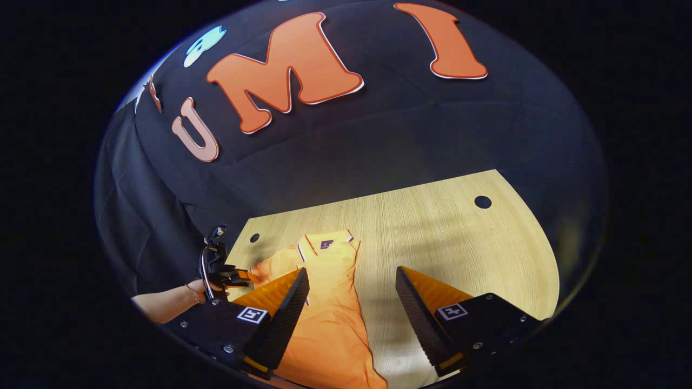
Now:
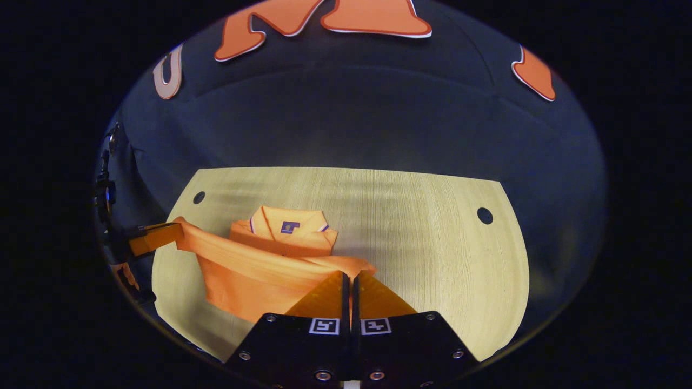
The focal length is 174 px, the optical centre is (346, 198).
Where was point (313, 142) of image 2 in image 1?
[331, 183]
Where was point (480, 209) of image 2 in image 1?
[477, 198]
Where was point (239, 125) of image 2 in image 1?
[275, 180]
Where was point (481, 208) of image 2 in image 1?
[478, 197]
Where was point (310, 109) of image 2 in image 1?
[320, 161]
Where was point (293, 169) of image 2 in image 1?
[324, 206]
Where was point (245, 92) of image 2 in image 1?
[272, 157]
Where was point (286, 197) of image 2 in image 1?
[322, 225]
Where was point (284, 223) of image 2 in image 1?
[322, 242]
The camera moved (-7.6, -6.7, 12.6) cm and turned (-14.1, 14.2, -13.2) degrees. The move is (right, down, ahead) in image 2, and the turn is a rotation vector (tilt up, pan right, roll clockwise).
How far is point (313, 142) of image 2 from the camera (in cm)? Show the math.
Same point in image 1: (331, 183)
Lens distortion: too large to triangulate
Depth by eye ~ 38.1 cm
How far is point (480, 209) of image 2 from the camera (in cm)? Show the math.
Same point in image 1: (477, 198)
Lens distortion: too large to triangulate
Depth by eye ~ 35.7 cm
